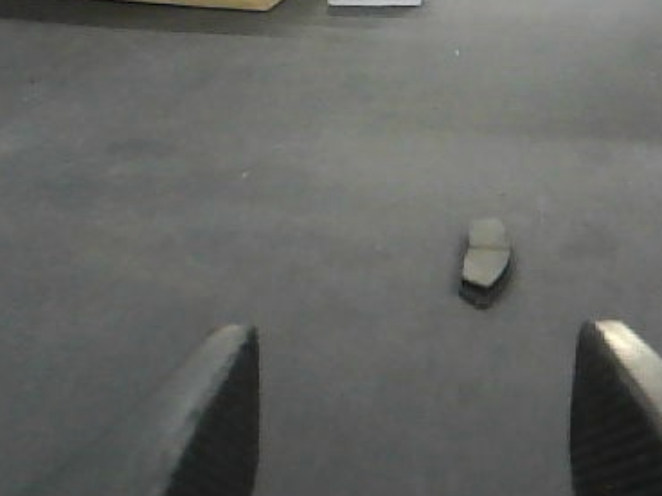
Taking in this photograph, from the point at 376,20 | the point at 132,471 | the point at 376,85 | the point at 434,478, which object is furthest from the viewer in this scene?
the point at 376,20

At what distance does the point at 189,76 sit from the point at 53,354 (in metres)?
0.53

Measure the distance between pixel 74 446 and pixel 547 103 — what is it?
2.043ft

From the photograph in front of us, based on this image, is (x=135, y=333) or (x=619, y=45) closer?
(x=135, y=333)

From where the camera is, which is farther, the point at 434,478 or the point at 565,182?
the point at 565,182

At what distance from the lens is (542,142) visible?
0.86 metres

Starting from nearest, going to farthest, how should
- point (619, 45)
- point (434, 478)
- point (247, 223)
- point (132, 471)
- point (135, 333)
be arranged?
1. point (132, 471)
2. point (434, 478)
3. point (135, 333)
4. point (247, 223)
5. point (619, 45)

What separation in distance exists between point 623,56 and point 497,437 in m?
0.71

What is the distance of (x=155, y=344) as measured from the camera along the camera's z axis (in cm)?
60.8

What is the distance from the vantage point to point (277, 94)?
100.0 centimetres

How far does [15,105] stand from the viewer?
992mm

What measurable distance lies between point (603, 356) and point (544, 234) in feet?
2.01

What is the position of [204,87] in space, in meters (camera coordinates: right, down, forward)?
(-0.145, -0.185, 1.025)

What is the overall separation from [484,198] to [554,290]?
0.15 m

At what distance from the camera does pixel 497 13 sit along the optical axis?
1262 millimetres

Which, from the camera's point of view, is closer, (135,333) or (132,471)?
(132,471)

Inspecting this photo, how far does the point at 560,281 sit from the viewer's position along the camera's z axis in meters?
0.64

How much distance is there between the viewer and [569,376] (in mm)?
552

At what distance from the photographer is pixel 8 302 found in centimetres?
66.1

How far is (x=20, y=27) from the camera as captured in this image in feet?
4.10

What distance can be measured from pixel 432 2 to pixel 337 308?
0.82m

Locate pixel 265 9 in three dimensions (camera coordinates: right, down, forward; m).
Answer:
(-0.097, -0.349, 1.293)

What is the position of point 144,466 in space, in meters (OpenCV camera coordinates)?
(-0.017, 0.020, 0.085)
